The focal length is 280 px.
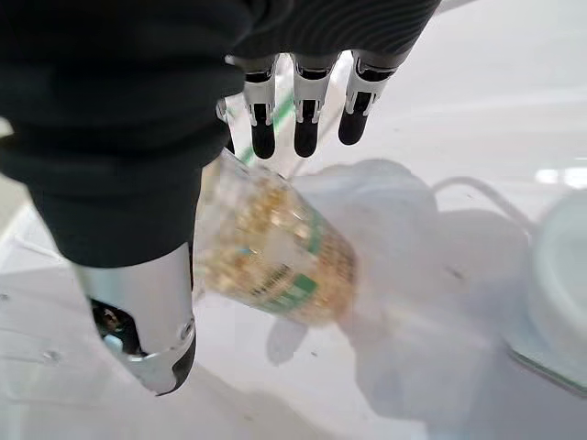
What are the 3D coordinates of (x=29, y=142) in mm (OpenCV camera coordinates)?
(-42, -13, 45)

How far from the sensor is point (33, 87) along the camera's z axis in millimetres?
40

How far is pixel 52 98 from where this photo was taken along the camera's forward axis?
4.1 cm

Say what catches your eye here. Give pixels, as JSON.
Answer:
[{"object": "bottle", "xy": [276, 252]}]

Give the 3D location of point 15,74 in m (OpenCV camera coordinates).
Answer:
(-0.039, -0.021, 0.040)

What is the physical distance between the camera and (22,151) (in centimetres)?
4.5

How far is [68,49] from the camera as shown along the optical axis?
4.0 cm

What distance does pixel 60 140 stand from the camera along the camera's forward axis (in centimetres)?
4.6

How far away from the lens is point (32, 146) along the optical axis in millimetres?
45

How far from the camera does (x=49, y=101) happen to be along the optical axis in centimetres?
4.1

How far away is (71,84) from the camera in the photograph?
0.041m
